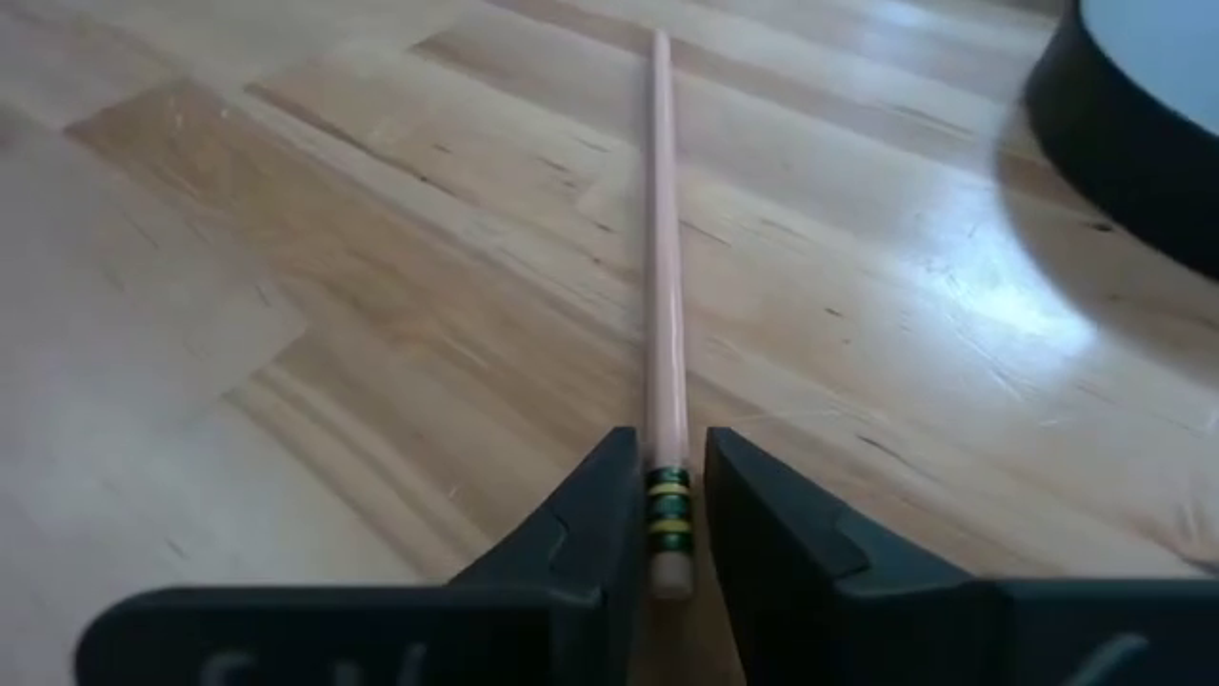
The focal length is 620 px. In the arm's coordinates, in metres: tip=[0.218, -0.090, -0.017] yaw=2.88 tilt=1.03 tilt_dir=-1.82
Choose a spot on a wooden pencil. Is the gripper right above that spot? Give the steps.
Wooden pencil: at (661, 250)
Spot straight below the gripper: (680, 449)
Offset right in the image ≈ -0.001 m
Offset up in the image ≈ 0.054 m
Image right, in the arm's axes = (cos(yaw), sin(yaw)) = (cos(2.88), sin(2.88)) = (-0.966, 0.259)
Image up, in the arm's axes = (-sin(yaw), cos(yaw)) = (-0.259, -0.966)
Move = offset right · image right + offset up · image up = -0.001 · (-0.966, 0.259) + 0.054 · (-0.259, -0.966) = (-0.013, -0.052) m
Goal = tip + move = (0.218, -0.090) + (-0.013, -0.052) = (0.205, -0.142) m
Distance to move = √((-0.013)² + (-0.052)²) = 0.054 m
Lined up (within 0.02 m)? 0.054 ≥ 0.02, so no
